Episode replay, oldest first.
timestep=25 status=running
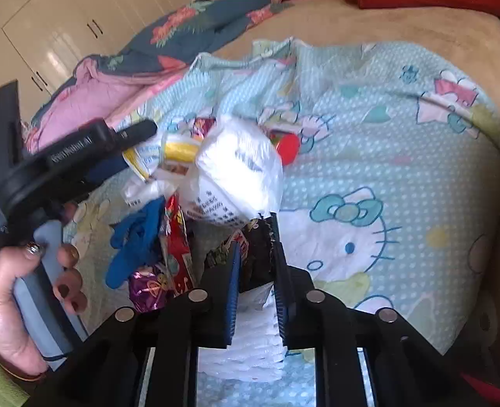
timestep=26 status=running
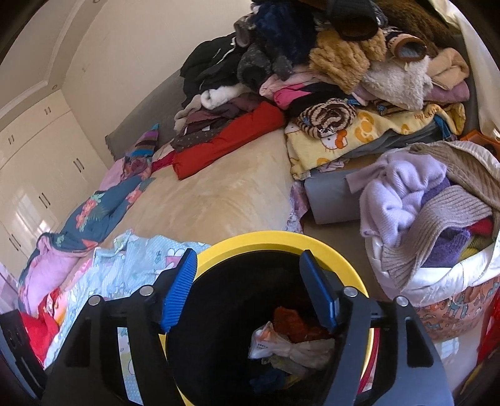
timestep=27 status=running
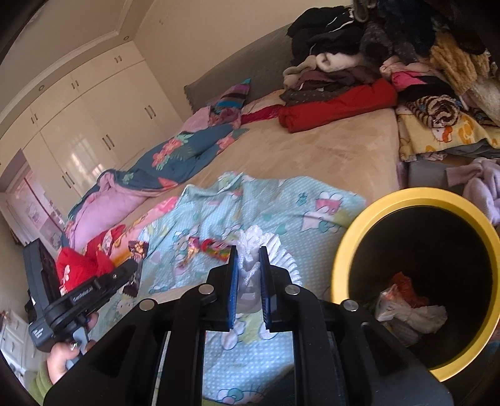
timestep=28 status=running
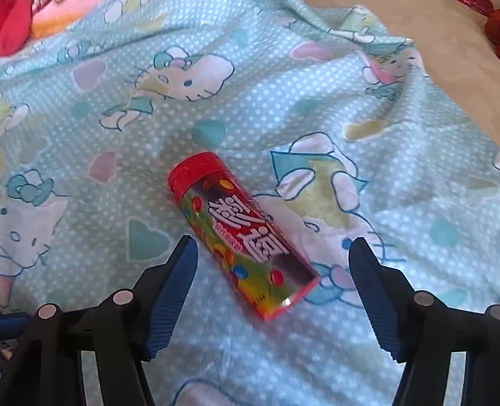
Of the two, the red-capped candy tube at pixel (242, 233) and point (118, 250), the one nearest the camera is the red-capped candy tube at pixel (242, 233).
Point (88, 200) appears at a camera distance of 16.2 centimeters.
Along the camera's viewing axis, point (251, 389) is 11.0 centimeters out.
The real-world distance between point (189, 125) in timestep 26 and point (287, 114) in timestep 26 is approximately 43.2 centimeters.
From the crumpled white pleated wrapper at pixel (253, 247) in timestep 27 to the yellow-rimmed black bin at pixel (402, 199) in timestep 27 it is 24.8 centimeters.
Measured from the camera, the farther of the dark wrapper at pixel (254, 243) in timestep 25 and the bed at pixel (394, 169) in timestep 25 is the bed.
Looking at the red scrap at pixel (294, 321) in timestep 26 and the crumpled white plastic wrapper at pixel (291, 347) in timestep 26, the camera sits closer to the crumpled white plastic wrapper.
